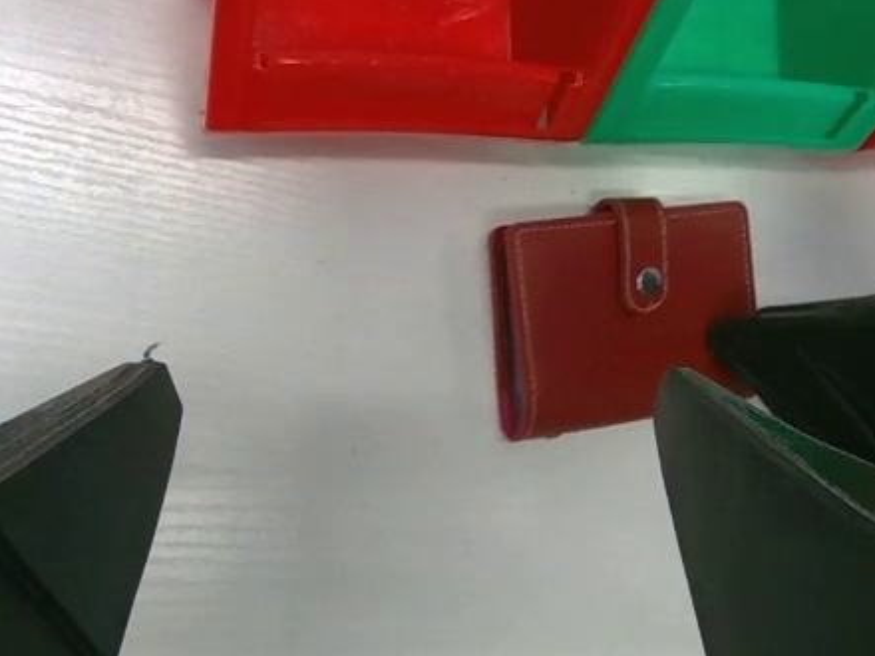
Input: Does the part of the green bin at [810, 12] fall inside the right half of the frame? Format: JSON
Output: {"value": "yes"}
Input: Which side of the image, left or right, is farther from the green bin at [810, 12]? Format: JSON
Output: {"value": "left"}
